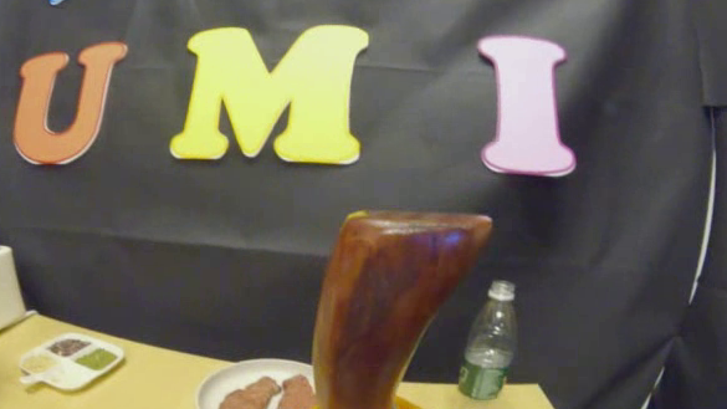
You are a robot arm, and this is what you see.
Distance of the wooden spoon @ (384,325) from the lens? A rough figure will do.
Somewhere near 8 cm.

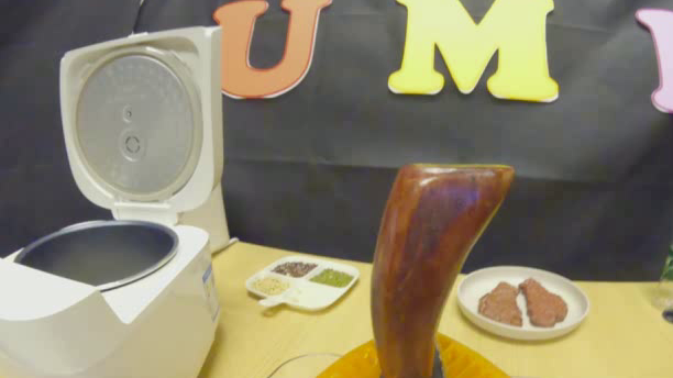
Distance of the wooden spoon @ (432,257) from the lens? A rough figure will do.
Somewhere near 8 cm.

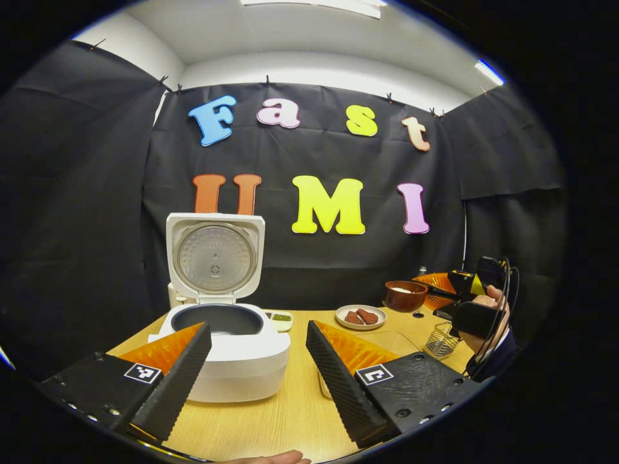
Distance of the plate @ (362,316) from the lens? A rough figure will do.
Somewhere near 67 cm.

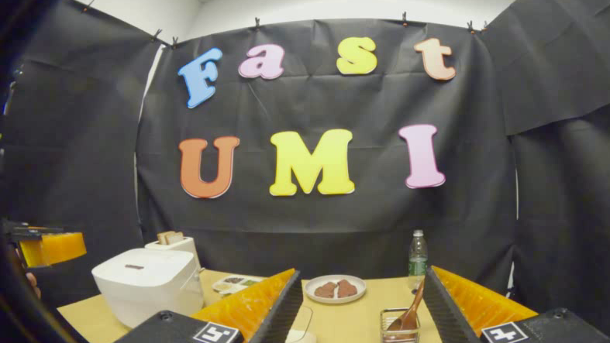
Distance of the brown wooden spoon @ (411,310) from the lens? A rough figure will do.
Somewhere near 39 cm.

